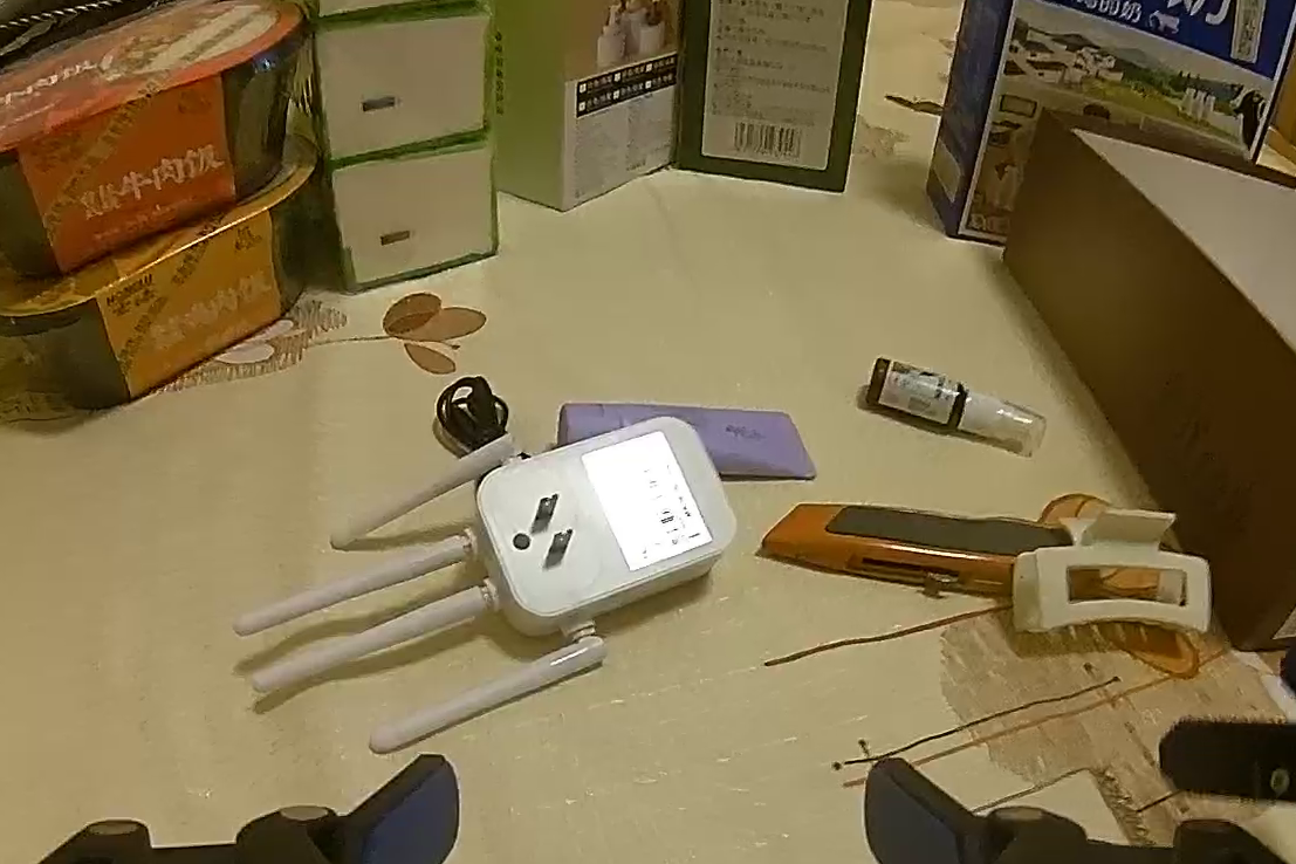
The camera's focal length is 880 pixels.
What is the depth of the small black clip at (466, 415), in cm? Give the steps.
Physical size ≈ 3.4 cm
Opposite edges: (433, 432), (501, 398)
Apparent size = sqrt((501 - 433)^2 + (432 - 398)^2) = 76 px
Depth = focal length * physical size / apparent size = 880 * 3.4 / 76 = 39.4 cm
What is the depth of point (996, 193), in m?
0.533
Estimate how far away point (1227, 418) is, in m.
0.322
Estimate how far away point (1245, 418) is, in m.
0.309
